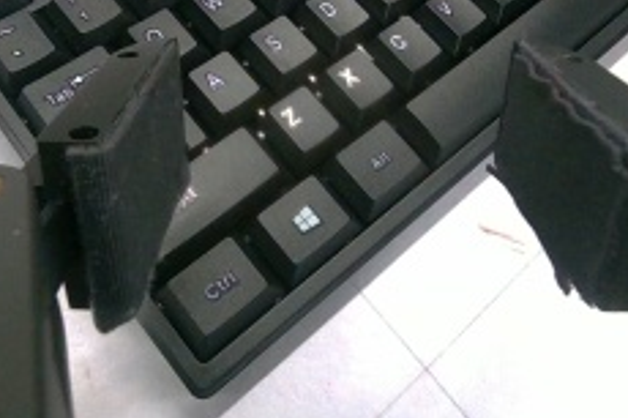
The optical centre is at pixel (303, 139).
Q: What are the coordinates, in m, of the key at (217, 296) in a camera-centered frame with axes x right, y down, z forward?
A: [-0.018, 0.033, 0.124]
